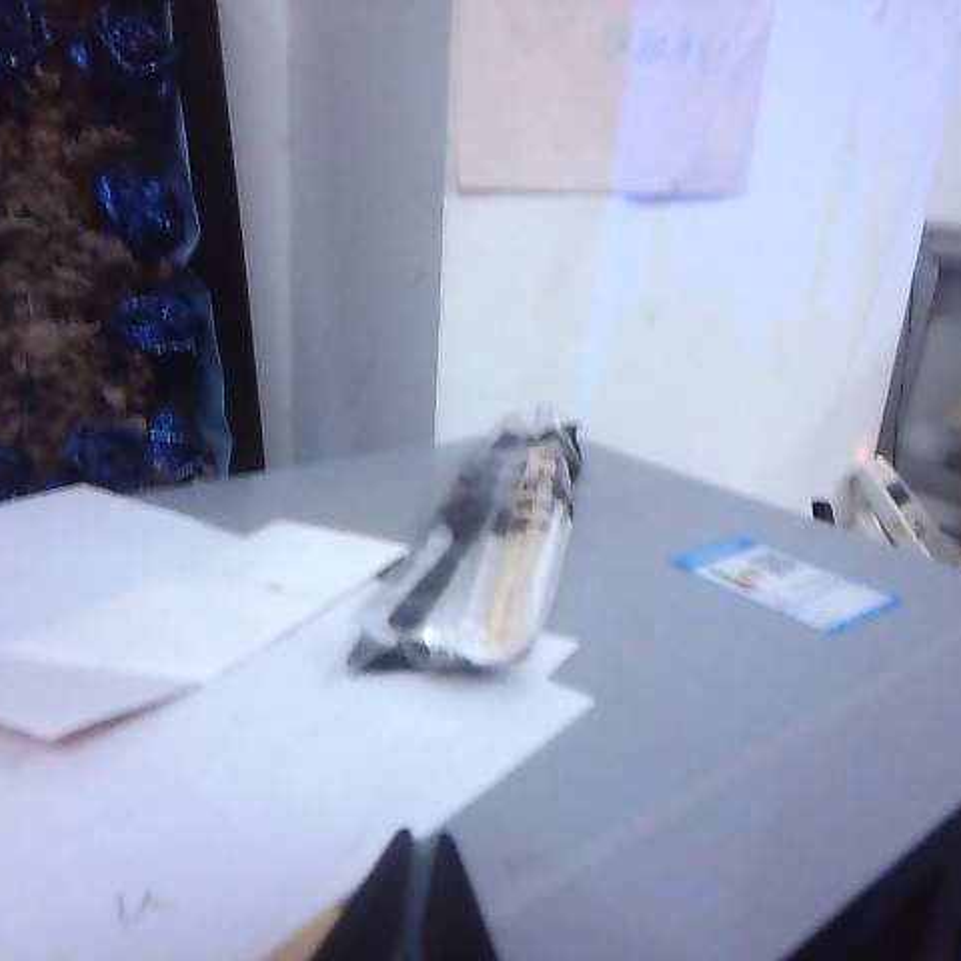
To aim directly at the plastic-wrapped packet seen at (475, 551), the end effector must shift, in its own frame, down.
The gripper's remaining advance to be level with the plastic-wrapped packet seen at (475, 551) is 18.2 cm.
